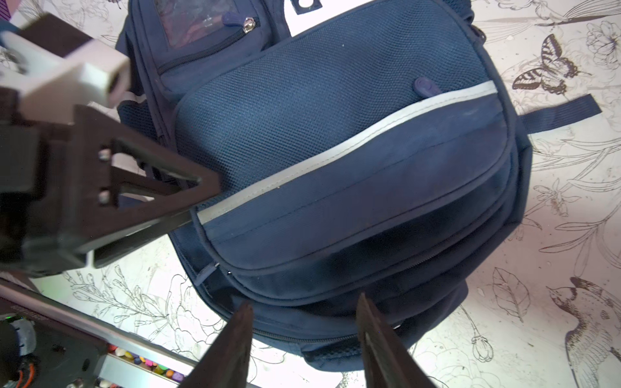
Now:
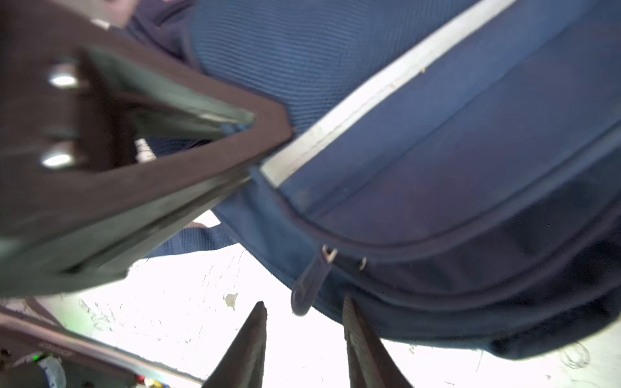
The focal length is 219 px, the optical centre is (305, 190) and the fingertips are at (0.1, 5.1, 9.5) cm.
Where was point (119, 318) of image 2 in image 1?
[100, 289]
